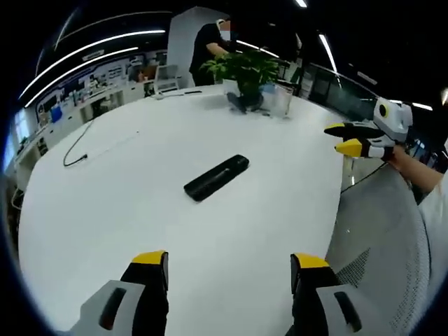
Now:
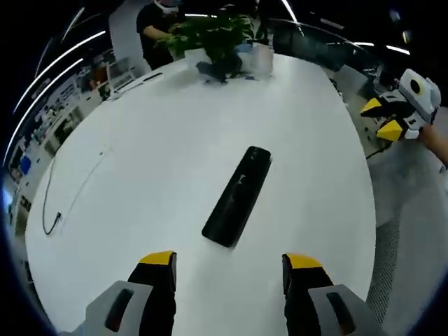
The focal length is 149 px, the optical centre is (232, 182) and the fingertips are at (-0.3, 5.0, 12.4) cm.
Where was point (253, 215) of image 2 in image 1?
[221, 192]
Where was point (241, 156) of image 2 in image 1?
[229, 157]
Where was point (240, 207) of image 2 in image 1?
[214, 184]
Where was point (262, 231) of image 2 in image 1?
[222, 201]
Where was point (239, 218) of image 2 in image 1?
[211, 188]
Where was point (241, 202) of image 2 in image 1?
[216, 180]
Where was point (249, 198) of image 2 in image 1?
[222, 181]
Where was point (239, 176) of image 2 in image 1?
[224, 168]
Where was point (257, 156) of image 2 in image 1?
[242, 162]
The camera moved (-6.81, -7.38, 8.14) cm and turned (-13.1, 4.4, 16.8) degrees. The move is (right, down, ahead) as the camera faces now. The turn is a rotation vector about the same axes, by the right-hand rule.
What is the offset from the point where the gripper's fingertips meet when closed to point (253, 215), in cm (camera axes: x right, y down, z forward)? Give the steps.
In image 1: (221, 192)
Lens distortion: small
With the camera's turn undone = (221, 192) rotated by (13.1, -4.4, -16.8) degrees = (208, 163)
Shift in y = 163 - 215 = -52 px
Pixels from centre = 163 - 182 = -19 px
Depth = (focal length * move down - pixels from centre * move ahead) / shift = (149 * (-7.38) - (-19) * 8.14) / (-52) = (-1099.62 - (-154.66)) / (-52) = -944.96 / (-52) = 18.2 cm
Right of the camera ≈ 2.6 cm
Down from the camera ≈ 4.2 cm
Offset = (right, down, depth) - fingertips = (2.6, 4.2, 18.2) - (-0.3, 5.0, 12.4) = (2.9, -0.8, 5.8) cm
Between the fingers? no
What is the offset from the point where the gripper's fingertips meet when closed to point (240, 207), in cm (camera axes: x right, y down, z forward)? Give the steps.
In image 1: (214, 184)
Lens distortion: small
With the camera's turn undone = (214, 184) rotated by (13.1, -4.4, -16.8) degrees = (198, 157)
Shift in y = 157 - 207 = -50 px
Pixels from centre = 157 - 182 = -25 px
Depth = (focal length * move down - pixels from centre * move ahead) / shift = (149 * (-7.38) - (-25) * 8.14) / (-50) = (-1099.62 - (-203.5)) / (-50) = -896.12 / (-50) = 17.9 cm
Right of the camera = (x - centre x) * depth / focal length = (240 - 232) * 17.9 / 149 = 1.0 cm
Down from the camera = (y - centre y) * depth / focal length = (207 - 182) * 17.9 / 149 = 3.0 cm
Offset = (right, down, depth) - fingertips = (1.0, 3.0, 17.9) - (-0.3, 5.0, 12.4) = (1.3, -2.0, 5.5) cm
Between the fingers? no
